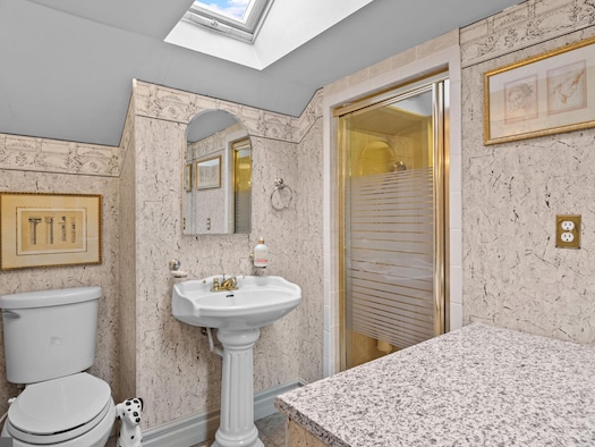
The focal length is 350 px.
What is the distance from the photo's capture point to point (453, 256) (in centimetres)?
161

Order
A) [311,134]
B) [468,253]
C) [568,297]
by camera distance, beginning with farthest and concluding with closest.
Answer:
1. [311,134]
2. [468,253]
3. [568,297]

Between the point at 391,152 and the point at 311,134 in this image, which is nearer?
the point at 391,152

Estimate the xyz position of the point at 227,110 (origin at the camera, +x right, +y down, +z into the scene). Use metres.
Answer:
(-0.43, -0.69, 2.16)

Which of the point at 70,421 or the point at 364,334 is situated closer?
the point at 70,421

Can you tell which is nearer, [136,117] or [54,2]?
[54,2]

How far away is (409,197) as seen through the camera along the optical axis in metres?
1.85

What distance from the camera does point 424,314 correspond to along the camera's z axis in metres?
1.78

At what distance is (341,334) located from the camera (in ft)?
7.38

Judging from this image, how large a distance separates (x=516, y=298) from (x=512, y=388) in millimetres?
624

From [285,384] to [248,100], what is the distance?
1.92 m

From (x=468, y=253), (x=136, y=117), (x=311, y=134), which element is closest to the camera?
(x=468, y=253)

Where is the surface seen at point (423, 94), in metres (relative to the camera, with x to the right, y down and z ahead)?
(0.63, -0.65, 1.77)

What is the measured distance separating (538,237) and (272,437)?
1789 mm

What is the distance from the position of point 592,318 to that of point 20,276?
2691 millimetres

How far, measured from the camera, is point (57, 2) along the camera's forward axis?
1421mm

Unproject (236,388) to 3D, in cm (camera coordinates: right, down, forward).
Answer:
(-32, 87, 186)

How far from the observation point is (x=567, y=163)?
128 cm

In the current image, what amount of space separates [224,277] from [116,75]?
122cm

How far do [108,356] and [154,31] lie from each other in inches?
75.9

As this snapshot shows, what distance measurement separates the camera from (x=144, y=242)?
6.16 ft

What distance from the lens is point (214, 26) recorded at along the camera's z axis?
6.20 ft

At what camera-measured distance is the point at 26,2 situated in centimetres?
140
